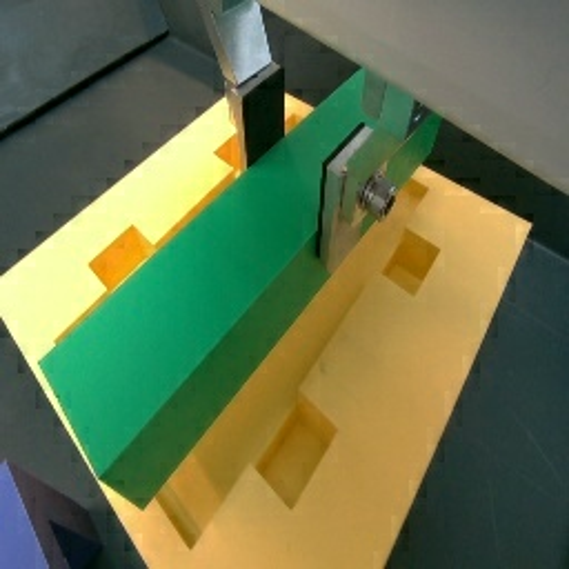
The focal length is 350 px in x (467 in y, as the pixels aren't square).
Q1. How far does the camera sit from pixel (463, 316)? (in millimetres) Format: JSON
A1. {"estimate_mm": 175}

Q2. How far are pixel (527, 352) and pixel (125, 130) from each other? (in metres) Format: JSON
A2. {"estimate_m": 0.390}

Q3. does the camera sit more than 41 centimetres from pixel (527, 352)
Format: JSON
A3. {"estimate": false}

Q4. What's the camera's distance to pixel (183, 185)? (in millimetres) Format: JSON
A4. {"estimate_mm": 236}

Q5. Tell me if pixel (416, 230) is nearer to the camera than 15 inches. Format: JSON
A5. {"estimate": true}

